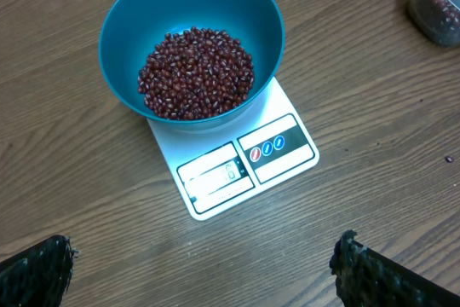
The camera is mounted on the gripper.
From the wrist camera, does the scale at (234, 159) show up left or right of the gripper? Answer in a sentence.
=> For the scale at (234, 159), it's right.
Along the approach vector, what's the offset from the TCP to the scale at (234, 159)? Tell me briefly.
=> Roughly 19.4cm ahead of the tips.
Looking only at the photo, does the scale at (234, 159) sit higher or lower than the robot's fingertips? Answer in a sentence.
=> The scale at (234, 159) is higher in the photo.
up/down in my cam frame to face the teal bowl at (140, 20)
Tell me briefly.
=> In the picture, up.
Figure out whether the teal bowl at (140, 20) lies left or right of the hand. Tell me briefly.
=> Left, no doubt.
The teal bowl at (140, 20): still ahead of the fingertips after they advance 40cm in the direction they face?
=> Nope
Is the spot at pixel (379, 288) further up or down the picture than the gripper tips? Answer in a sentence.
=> In the picture, the spot at pixel (379, 288) appears further down.
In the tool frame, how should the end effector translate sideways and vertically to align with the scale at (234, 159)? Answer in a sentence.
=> It's 3.1cm right and 6.3cm down in the gripper's frame.
